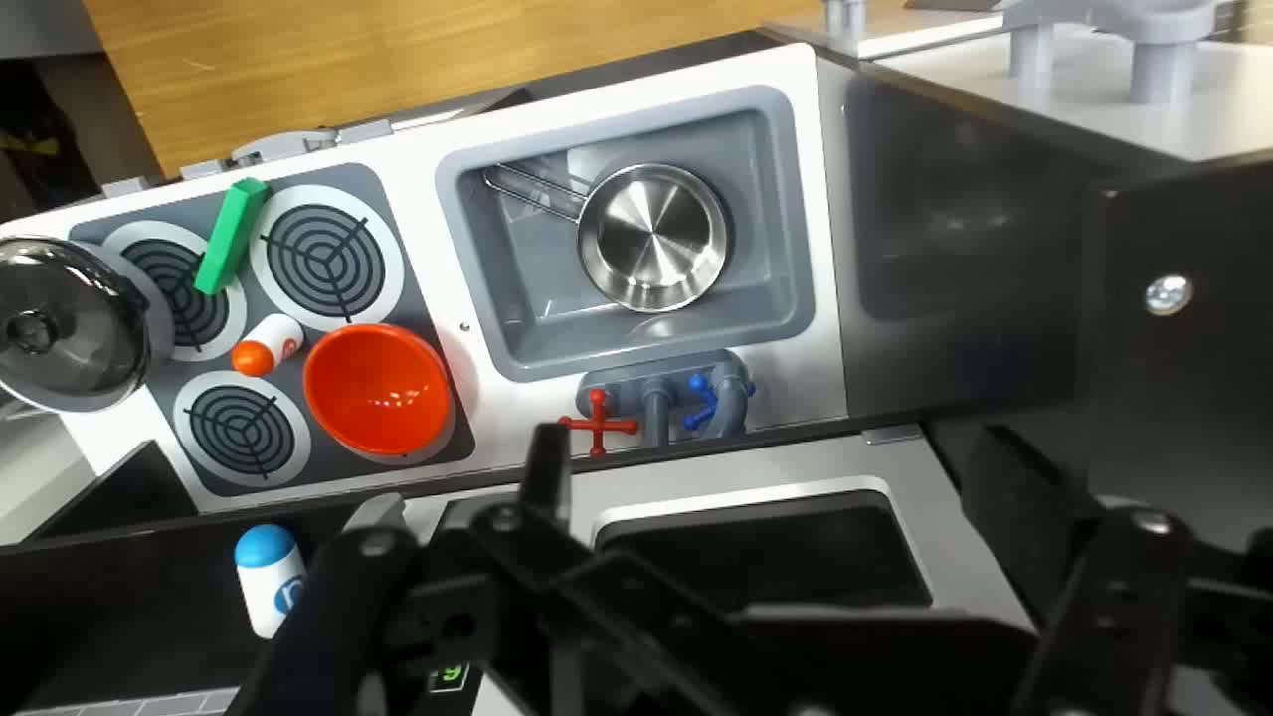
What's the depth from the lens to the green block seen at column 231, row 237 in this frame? Looks like 20.7 in.
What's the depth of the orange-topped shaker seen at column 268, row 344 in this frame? Looks like 21.4 in.
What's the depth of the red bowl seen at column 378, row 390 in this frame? Looks like 22.8 in.
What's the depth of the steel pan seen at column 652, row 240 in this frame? Looks like 23.0 in.
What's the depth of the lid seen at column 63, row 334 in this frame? Looks like 19.6 in.
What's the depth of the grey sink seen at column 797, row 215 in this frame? Looks like 20.4 in.
